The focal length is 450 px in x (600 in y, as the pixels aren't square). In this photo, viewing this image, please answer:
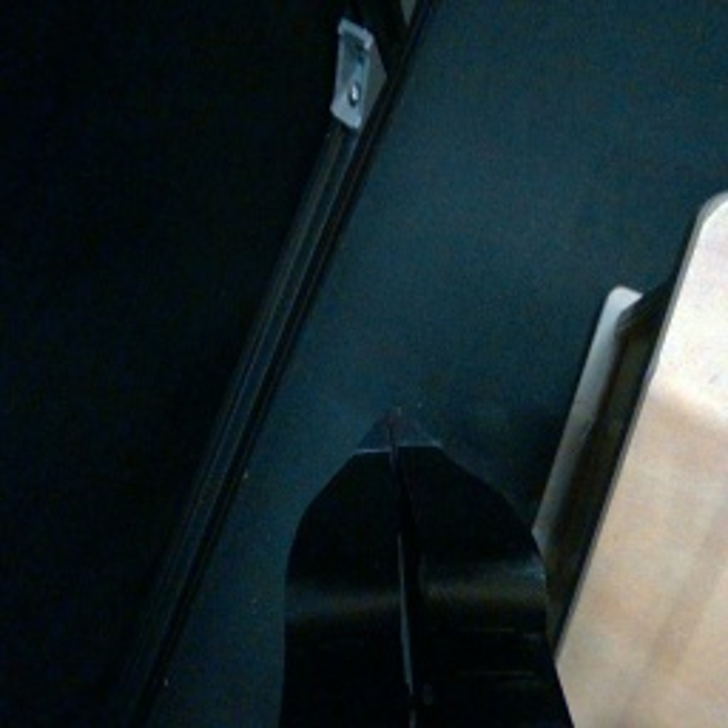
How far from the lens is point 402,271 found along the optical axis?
0.995 feet

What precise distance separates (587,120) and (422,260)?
0.122 metres

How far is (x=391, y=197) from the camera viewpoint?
0.309 meters

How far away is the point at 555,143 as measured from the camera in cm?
28.4

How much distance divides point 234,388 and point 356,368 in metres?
0.085

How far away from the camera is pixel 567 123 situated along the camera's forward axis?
284 mm

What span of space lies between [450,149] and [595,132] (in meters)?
0.090

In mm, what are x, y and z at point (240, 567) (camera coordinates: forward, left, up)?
(317, 89, -107)

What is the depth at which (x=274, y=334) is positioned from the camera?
30.6 cm

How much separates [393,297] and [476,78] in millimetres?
125

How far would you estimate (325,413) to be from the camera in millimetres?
310

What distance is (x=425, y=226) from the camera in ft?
0.989

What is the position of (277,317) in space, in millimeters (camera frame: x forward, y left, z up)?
(306, 60, 26)

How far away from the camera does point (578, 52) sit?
285 millimetres
